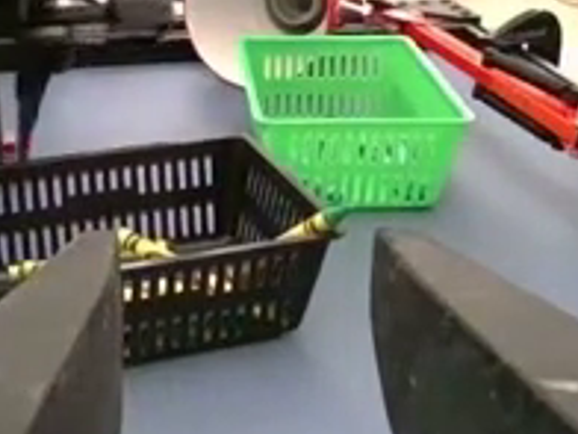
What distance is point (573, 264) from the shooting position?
0.494m

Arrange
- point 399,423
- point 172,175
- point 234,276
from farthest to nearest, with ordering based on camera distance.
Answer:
point 172,175
point 234,276
point 399,423

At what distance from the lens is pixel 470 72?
24.73 inches

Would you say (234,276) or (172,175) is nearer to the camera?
(234,276)

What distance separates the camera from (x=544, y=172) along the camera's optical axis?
1.944ft

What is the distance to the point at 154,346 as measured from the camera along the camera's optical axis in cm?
39.3

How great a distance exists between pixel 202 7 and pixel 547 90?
268 millimetres

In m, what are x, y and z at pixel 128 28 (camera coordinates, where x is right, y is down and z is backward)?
(-0.085, -0.100, -0.495)

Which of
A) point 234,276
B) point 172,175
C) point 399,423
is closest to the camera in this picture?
point 399,423

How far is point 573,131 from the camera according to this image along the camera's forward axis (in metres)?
0.525

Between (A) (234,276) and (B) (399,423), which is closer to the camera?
(B) (399,423)

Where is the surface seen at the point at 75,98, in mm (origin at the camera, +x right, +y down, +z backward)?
(-155, -85, -674)

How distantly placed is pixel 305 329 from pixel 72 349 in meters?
0.354

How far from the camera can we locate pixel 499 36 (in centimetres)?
73.8

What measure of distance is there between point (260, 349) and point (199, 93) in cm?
32.9

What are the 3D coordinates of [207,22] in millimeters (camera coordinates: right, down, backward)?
(-63, -149, -722)

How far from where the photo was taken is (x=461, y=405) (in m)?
0.085

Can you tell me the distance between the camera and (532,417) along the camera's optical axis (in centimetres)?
7.3

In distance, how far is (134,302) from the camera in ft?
1.233

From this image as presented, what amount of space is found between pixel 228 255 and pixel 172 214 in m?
0.097

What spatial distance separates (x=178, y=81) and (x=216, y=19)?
0.185ft
